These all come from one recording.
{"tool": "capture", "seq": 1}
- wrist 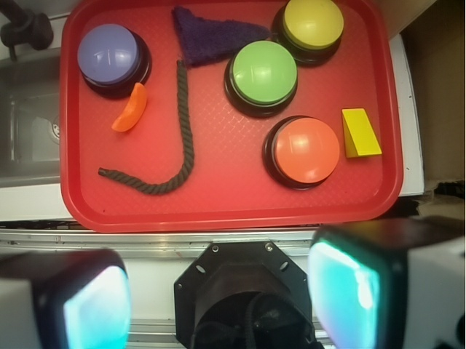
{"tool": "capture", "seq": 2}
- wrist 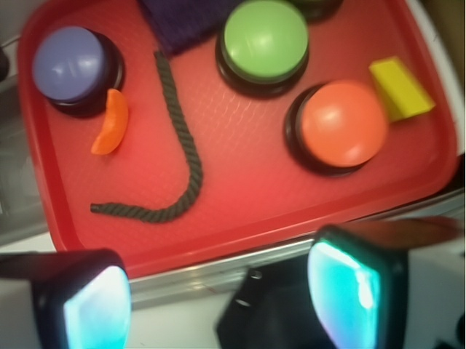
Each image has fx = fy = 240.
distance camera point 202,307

21.9 cm

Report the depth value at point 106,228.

22.5 cm

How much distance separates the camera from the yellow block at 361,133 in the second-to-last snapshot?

28.0 cm

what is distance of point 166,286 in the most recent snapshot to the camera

21.9 cm

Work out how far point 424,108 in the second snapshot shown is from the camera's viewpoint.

20.1 cm

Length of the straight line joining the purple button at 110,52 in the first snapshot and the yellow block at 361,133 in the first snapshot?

29.9 cm

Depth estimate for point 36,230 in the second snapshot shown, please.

22.7 cm

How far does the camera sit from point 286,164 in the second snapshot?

22.4 cm

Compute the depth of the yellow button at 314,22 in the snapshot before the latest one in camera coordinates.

26.1 cm

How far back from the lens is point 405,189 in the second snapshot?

21.1 cm

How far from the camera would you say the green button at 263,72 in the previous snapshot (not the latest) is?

25.6 cm

